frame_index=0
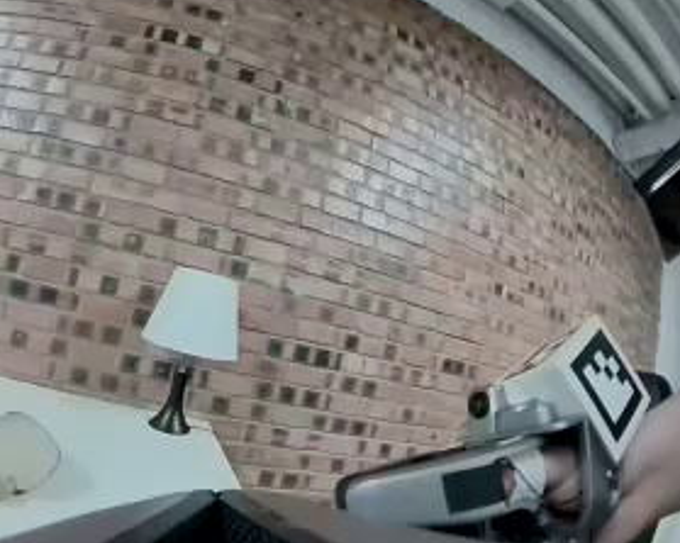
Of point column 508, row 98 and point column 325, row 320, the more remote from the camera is point column 508, row 98.
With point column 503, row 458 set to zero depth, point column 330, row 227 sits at 0.86 m.
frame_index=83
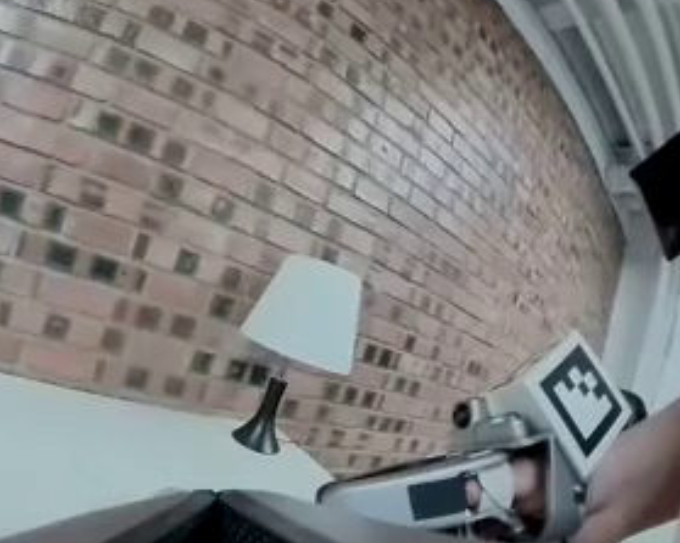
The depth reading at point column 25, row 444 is 0.30 m.
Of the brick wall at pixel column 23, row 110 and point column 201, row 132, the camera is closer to the brick wall at pixel column 23, row 110.
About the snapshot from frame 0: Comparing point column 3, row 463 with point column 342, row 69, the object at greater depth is point column 342, row 69.
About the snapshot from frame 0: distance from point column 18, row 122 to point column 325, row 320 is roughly 0.98 m
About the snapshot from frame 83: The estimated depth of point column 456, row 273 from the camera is 1.18 m.
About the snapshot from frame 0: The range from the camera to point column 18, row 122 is 0.65 m.
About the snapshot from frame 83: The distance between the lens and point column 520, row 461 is 0.20 m.
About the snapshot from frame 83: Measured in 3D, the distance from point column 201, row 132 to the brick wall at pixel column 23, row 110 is 0.32 m.
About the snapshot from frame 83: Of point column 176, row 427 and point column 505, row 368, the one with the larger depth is point column 505, row 368.
